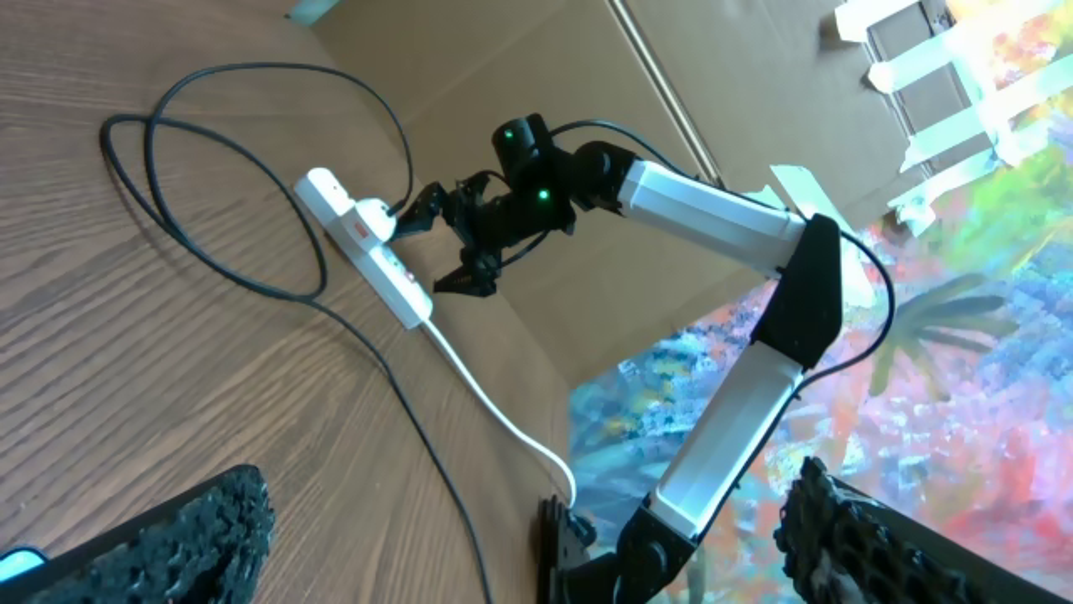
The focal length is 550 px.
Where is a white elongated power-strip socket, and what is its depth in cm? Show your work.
Position in the image: (356, 220)
Edge pixels: (316, 168), (431, 310)
Size in pixels = √((431 − 316)² + (310 − 168)²) = 183 px
Physical size ≈ 20.2 cm
Depth = focal length × physical size / size in pixels = 550 × 20.2 / 183 = 60.7 cm
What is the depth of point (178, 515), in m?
0.072
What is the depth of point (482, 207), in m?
0.628
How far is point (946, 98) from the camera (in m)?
0.880
